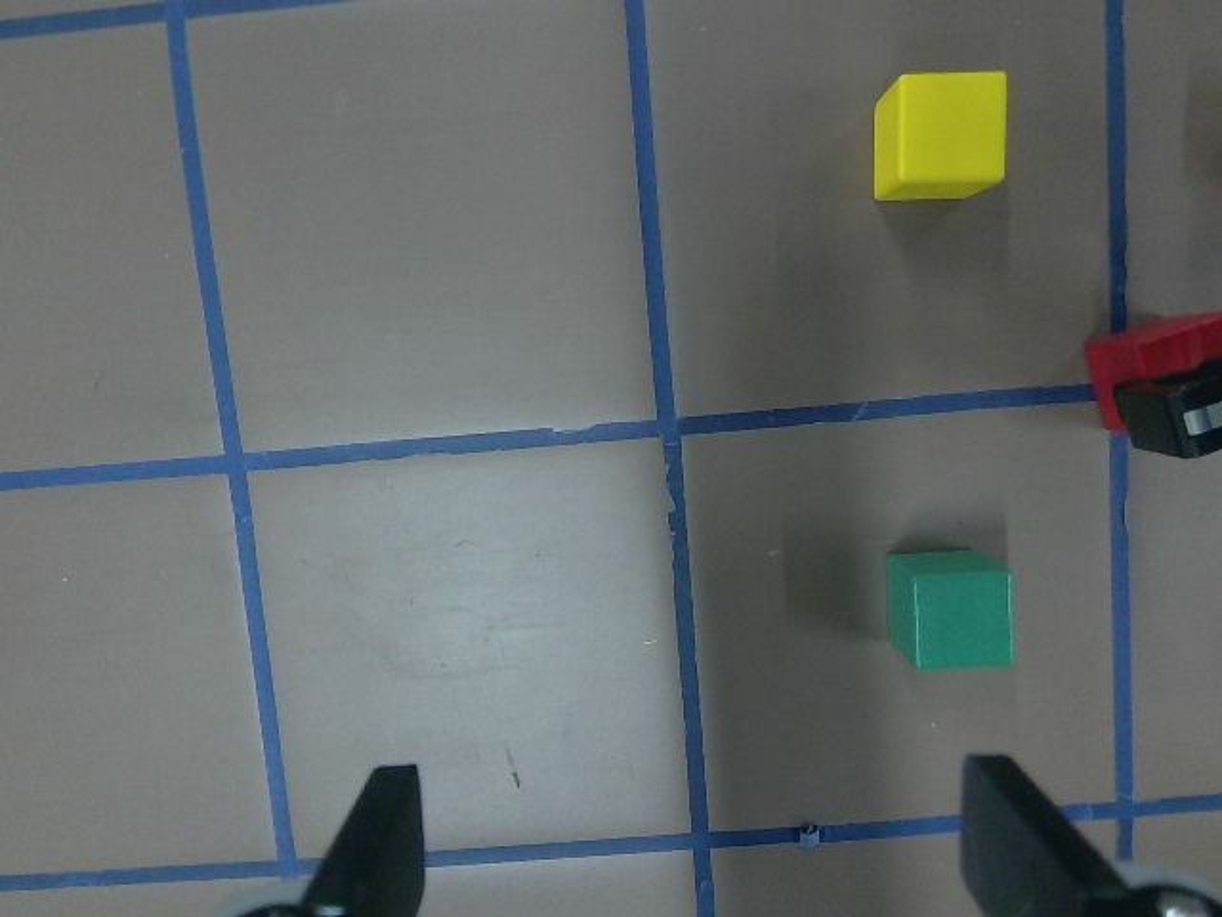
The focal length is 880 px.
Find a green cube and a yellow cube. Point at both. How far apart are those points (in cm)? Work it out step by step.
Green cube: pixel (953, 608), depth ≈ 44.4 cm
Yellow cube: pixel (940, 134), depth ≈ 41.4 cm
Gap in the image plane ≈ 22.8 cm
Depth gap = 44.4 - 41.4 = 3.0 cm
Straight-line distance = √(gap in the image plane² + depth gap²) = √(22.8² + 3.0²) = 23.0 cm
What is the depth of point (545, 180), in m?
0.47
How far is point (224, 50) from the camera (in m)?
0.46
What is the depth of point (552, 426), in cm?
48.3
